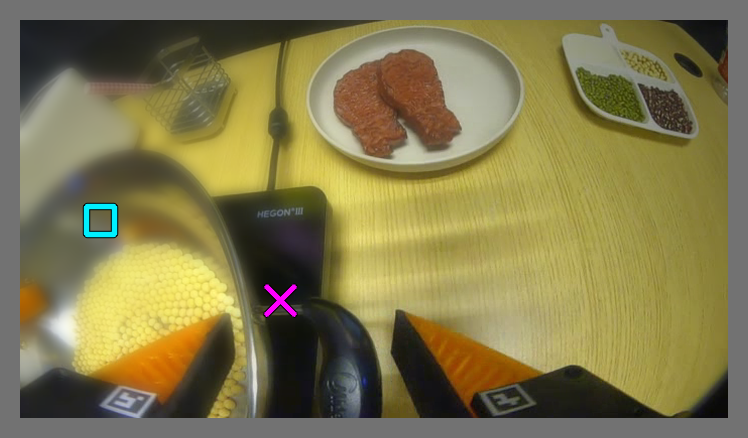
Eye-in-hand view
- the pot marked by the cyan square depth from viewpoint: 7.5 in
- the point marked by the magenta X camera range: 7.3 in
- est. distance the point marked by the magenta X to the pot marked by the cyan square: 6.6 in
